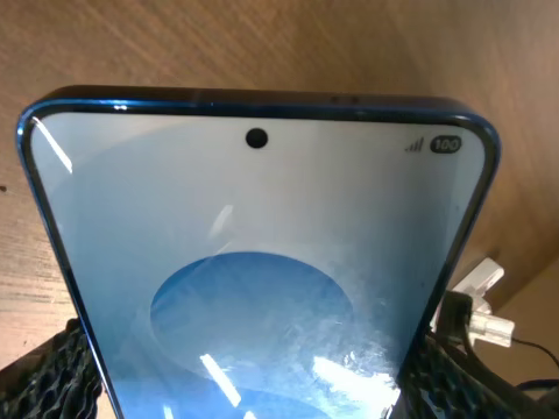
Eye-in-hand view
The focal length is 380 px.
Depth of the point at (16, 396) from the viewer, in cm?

5.9 cm

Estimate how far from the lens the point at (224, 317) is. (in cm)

7.9 cm

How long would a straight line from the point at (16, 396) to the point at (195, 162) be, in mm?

48 mm

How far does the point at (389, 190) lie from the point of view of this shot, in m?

0.066 m

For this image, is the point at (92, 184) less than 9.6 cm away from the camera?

Yep

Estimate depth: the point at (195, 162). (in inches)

2.4 in

